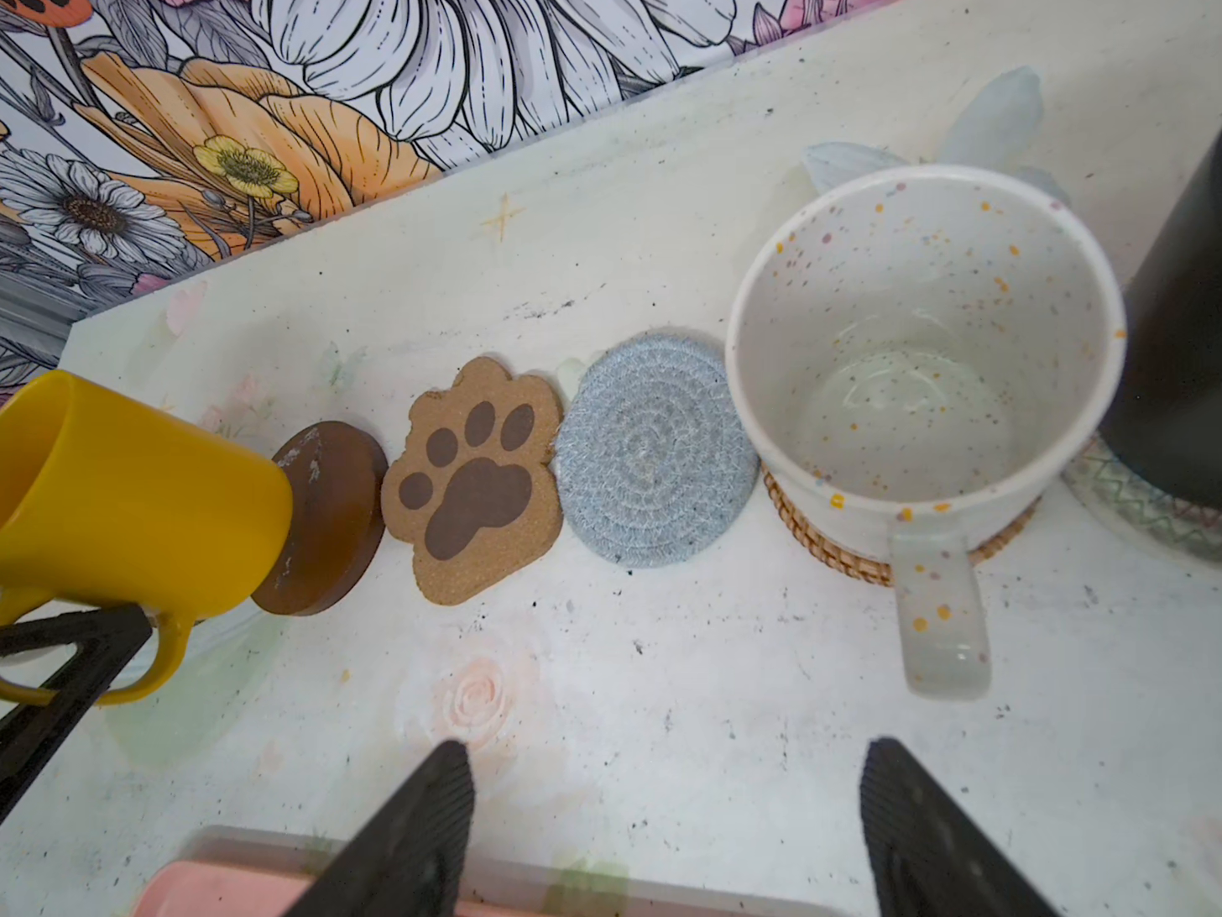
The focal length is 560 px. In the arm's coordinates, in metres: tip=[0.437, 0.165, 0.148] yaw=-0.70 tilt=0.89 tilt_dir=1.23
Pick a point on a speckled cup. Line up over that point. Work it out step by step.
Speckled cup: at (925, 337)
Where the gripper would land: (801, 712)
Error right in the image ~ 0.062 m
Error up in the image ~ 0.125 m
Image right, in the arm's axes = (cos(yaw), sin(yaw)) = (cos(-0.70), sin(-0.70)) = (0.765, -0.644)
Image up, in the arm's axes = (-sin(yaw), cos(yaw)) = (0.644, 0.765)
Move = error right * image right + error up * image up = 0.062 * (0.765, -0.644) + 0.125 * (0.644, 0.765) = (0.128, 0.056) m
Target = tip + move = (0.437, 0.165) + (0.128, 0.056) = (0.565, 0.221) m
Length of the move = sqrt(0.128**2 + 0.056**2) = 0.140 m
Lined up before the move (within 0.02 m)? 0.140 >= 0.02, so no
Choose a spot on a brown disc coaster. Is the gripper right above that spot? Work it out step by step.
Brown disc coaster: at (331, 458)
Where the gripper would land: (801, 712)
Error right in the image ~ -0.266 m
Error up in the image ~ 0.128 m
Image right, in the arm's axes = (cos(yaw), sin(yaw)) = (cos(-0.70), sin(-0.70)) = (0.765, -0.644)
Image up, in the arm's axes = (-sin(yaw), cos(yaw)) = (0.644, 0.765)
Move = error right * image right + error up * image up = -0.266 * (0.765, -0.644) + 0.128 * (0.644, 0.765) = (-0.121, 0.269) m
Target = tip + move = (0.437, 0.165) + (-0.121, 0.269) = (0.316, 0.434) m
Length of the move = sqrt((-0.121)**2 + 0.269**2) = 0.295 m
Lined up (within 0.02 m)? 0.295 >= 0.02, so no
